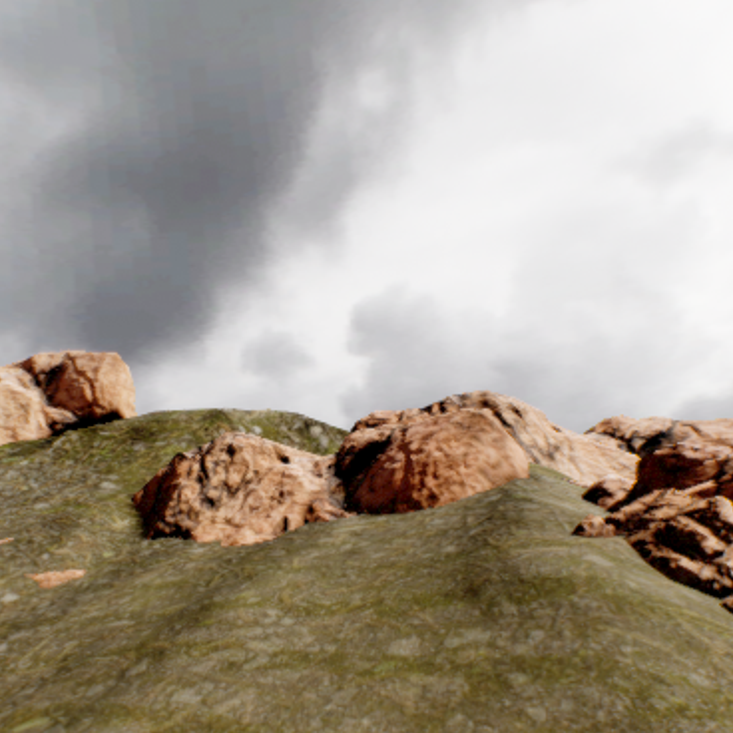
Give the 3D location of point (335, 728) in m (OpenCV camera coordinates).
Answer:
(-0.64, 7.34, 12.12)

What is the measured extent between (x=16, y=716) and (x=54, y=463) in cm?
4184

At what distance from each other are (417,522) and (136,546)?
15840 millimetres

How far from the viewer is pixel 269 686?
45.9 feet

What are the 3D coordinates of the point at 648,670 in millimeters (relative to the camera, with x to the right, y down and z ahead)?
(5647, 6278, 13078)

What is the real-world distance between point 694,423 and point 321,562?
4979 cm

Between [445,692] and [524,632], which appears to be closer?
[445,692]

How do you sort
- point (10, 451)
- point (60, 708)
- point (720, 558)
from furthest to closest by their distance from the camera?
point (10, 451) → point (720, 558) → point (60, 708)

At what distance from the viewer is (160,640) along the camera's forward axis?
1720cm

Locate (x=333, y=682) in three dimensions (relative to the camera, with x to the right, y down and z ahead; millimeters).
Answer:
(-782, 7324, 13914)

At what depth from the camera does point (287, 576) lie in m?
21.7

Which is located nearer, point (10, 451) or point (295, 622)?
point (295, 622)

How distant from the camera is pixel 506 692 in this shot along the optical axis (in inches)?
503

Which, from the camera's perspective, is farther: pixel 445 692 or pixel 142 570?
pixel 142 570

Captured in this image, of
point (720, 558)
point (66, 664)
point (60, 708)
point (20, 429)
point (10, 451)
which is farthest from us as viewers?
point (20, 429)

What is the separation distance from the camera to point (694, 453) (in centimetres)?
2813

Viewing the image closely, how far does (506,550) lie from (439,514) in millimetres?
7618

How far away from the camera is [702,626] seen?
49.0ft

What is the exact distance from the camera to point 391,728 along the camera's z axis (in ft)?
39.3

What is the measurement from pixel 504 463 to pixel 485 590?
1528cm

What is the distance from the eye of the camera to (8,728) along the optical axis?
13631mm

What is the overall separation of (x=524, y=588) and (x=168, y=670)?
9553 mm

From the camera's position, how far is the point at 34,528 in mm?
34128
